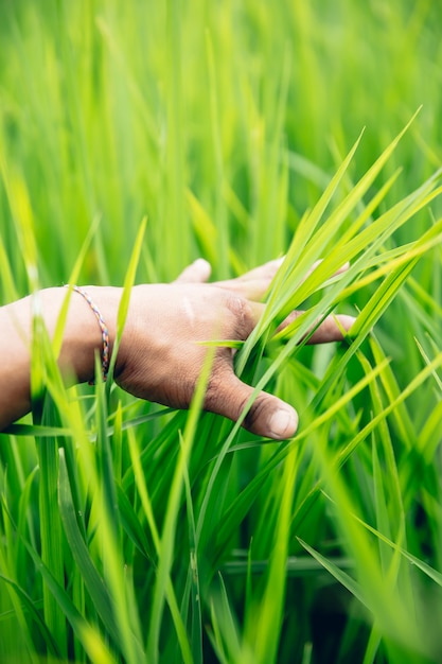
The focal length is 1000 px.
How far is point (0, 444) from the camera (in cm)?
66.2
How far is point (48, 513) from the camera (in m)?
0.57
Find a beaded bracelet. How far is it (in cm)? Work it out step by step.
Pixel: (101, 327)
Endpoints: (78, 286), (105, 380)
Size in pixels = sqrt((105 - 78)**2 + (380 - 286)**2) = 98 px
True size ~ 6.0 cm
Distance = focal length * true size / size in pixels = 1000 * 6.0 / 98 = 61.2 cm
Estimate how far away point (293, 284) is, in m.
0.59
